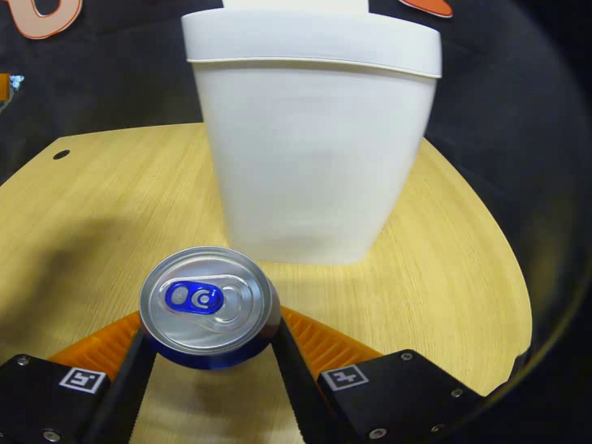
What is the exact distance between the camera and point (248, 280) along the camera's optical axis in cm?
11.3

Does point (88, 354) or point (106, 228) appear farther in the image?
point (106, 228)

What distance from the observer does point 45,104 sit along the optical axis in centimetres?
31.3

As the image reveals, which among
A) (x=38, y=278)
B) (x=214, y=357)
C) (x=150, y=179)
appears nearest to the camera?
(x=214, y=357)

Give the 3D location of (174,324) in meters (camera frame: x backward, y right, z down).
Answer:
(-0.094, -0.047, 0.051)

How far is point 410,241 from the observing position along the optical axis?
341 millimetres

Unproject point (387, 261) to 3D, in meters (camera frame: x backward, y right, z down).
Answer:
(-0.306, 0.117, 0.055)

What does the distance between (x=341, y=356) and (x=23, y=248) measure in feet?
1.36

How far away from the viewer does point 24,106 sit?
0.28m

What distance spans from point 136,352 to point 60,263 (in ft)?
0.85

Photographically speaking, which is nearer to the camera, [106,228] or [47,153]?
[106,228]

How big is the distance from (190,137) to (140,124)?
0.14 meters

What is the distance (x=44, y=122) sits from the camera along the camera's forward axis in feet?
1.12

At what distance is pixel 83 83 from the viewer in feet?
1.07

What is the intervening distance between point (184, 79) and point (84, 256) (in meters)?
0.43

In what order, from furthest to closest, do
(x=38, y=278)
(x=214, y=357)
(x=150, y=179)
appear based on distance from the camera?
(x=150, y=179)
(x=38, y=278)
(x=214, y=357)

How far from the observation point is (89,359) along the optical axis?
0.07 meters

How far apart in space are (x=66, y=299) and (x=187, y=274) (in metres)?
0.22

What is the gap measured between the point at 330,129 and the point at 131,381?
0.19 meters

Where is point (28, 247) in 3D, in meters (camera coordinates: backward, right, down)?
(-0.219, -0.365, 0.055)

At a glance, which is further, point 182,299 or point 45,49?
point 45,49

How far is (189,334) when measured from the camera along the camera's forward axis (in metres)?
0.09

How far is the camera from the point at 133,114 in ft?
1.42
